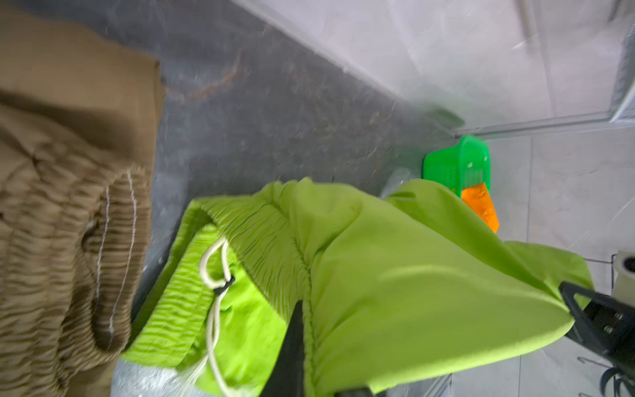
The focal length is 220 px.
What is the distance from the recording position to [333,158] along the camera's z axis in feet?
1.173

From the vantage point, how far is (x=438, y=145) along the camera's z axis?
637mm

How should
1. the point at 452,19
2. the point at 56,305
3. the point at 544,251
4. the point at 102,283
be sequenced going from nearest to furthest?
the point at 56,305 < the point at 102,283 < the point at 452,19 < the point at 544,251

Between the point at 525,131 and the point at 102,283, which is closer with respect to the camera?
the point at 102,283

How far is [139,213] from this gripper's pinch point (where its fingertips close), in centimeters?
17.1

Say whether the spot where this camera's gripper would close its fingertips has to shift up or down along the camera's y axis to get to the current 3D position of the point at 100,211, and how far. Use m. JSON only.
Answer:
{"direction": "up", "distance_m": 0.036}

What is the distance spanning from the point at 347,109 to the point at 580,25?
31.6cm

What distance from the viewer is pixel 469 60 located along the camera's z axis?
37.9 cm

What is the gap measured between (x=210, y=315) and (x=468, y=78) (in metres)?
0.560

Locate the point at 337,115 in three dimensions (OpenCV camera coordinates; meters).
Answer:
(0.033, -0.112, 0.360)

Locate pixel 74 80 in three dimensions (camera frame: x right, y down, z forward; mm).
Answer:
(-163, -68, 149)

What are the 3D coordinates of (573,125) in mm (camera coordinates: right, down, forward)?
(677, -158, 586)

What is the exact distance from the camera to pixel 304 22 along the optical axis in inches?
11.82

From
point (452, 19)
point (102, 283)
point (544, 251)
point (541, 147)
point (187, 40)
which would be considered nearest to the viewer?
point (102, 283)

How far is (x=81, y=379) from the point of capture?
0.164 m

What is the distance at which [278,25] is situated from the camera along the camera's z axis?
0.282 m

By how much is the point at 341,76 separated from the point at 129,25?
0.878 feet

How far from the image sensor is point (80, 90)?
0.151 meters

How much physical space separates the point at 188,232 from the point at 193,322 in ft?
0.273

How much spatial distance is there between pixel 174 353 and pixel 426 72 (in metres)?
0.534

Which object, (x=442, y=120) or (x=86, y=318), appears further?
(x=442, y=120)

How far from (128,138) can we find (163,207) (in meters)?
0.066

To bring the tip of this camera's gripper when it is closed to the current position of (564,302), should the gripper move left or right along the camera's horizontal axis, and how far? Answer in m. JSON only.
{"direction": "right", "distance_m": 0.326}

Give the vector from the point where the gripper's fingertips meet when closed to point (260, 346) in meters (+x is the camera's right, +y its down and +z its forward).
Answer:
(-0.069, 0.131, 0.182)

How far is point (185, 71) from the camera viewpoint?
217 millimetres

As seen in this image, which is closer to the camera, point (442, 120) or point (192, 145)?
point (192, 145)

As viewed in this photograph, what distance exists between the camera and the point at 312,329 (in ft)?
0.267
